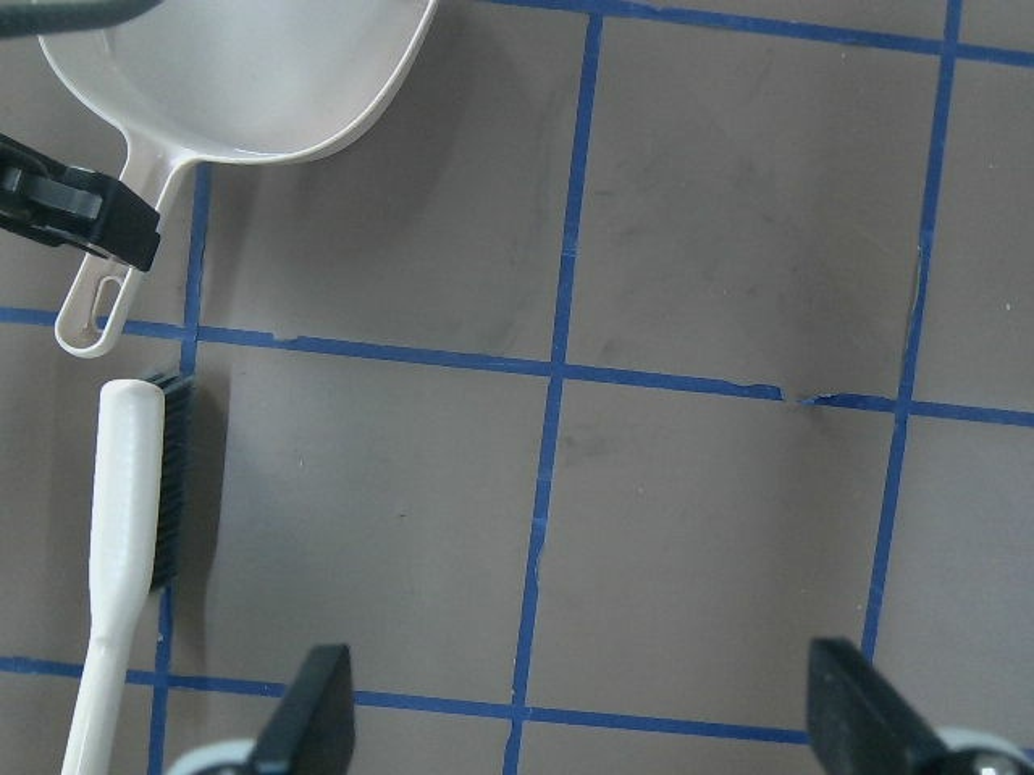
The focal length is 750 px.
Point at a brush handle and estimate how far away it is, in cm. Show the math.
Pixel: (131, 420)
Edges: (90, 576), (149, 582)
Span in pixels = sqrt((149 - 90)^2 + (582 - 576)^2) = 59 px
Real span ≈ 3.4 cm
Distance = focal length * real span / span in pixels = 750 * 3.4 / 59 = 43.2 cm
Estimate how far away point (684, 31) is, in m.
0.488
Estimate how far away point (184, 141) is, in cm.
45.7
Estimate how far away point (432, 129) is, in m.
0.489
